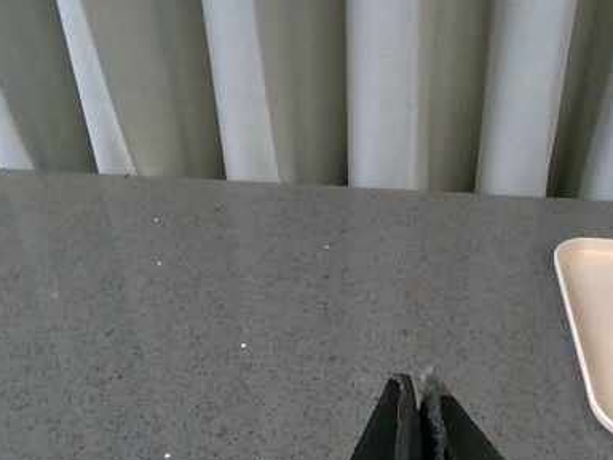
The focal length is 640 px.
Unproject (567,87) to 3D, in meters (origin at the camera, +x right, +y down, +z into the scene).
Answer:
(0.244, -0.134, 0.586)

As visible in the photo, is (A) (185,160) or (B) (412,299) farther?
(A) (185,160)

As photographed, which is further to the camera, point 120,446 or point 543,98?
point 543,98

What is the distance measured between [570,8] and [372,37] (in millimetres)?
166

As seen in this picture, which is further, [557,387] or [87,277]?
[87,277]

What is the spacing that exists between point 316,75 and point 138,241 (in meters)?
0.23

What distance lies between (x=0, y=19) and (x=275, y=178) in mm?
293

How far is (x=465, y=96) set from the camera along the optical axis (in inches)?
24.13

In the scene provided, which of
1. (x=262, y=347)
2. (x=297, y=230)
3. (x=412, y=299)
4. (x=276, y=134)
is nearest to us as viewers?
(x=262, y=347)

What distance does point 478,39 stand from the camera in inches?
22.86

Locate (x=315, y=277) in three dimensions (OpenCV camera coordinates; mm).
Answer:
(8, 39, 519)

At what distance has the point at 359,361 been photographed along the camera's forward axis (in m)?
0.43

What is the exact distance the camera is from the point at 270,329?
1.517 ft

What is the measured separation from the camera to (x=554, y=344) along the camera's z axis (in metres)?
0.43

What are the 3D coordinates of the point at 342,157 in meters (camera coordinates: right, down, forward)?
(0.038, -0.075, 0.671)

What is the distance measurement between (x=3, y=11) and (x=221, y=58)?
0.21 metres

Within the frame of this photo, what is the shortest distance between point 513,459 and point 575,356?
10.6cm

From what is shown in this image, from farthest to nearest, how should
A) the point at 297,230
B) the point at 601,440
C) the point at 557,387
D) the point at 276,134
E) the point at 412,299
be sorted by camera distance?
1. the point at 276,134
2. the point at 297,230
3. the point at 412,299
4. the point at 557,387
5. the point at 601,440

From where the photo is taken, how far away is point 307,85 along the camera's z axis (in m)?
0.63

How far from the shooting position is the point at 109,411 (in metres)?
0.40

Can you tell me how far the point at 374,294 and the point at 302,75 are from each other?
0.24 meters

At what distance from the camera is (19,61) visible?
2.141 ft

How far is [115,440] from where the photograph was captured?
38.0cm
